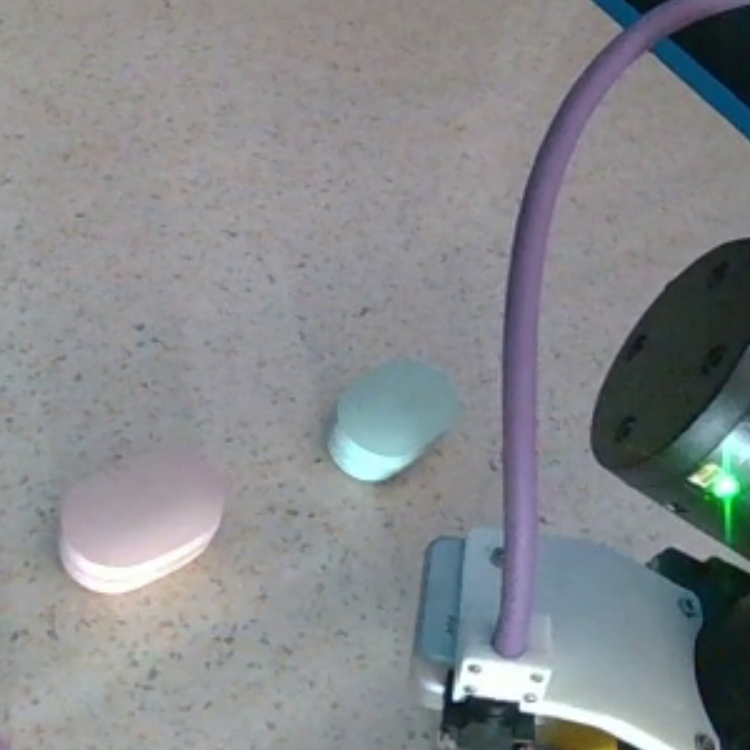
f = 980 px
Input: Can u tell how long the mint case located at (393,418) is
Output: 62 mm
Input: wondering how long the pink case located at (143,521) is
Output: 60 mm
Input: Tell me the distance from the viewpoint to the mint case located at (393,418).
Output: 399 mm
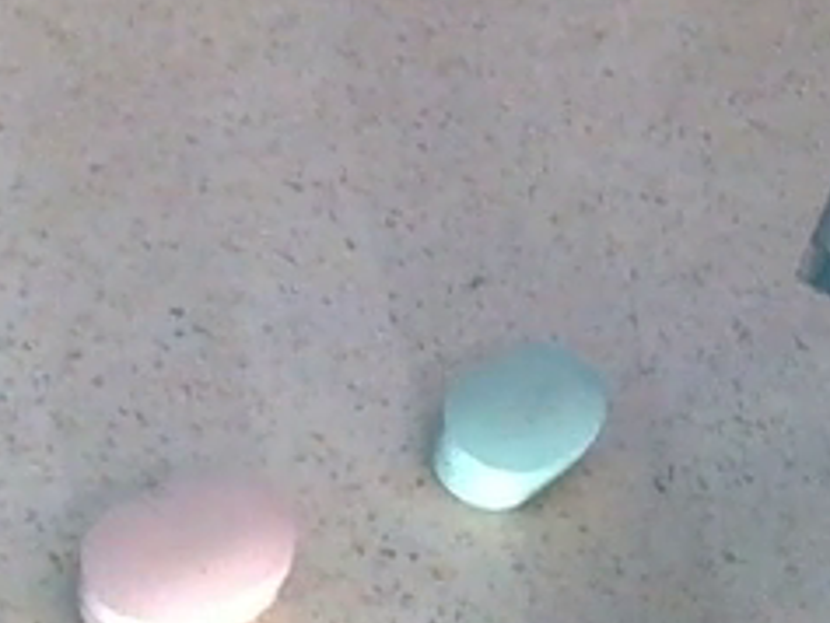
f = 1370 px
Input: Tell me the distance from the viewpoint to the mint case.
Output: 413 mm
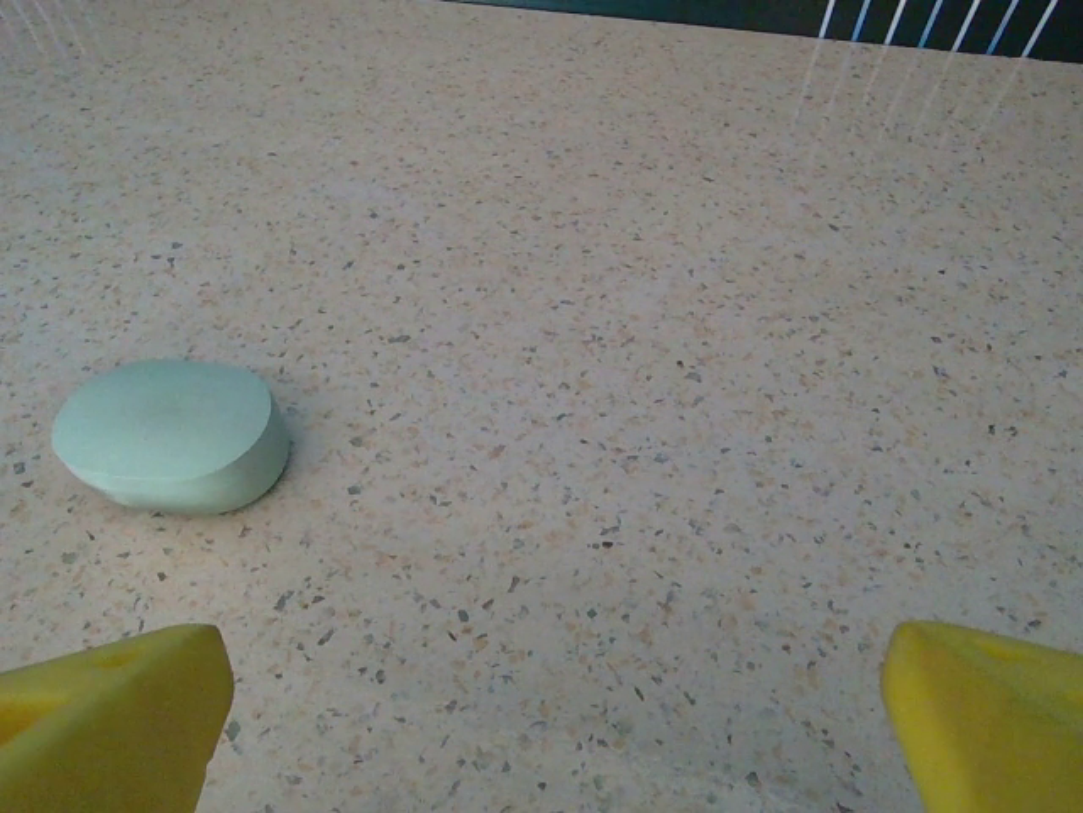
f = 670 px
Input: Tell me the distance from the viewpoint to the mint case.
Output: 173 mm
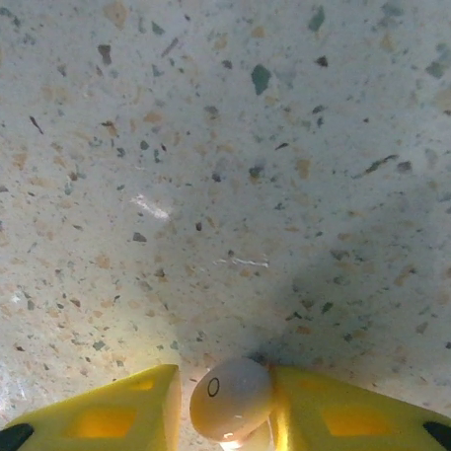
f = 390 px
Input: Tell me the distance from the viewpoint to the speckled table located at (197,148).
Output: 72 mm
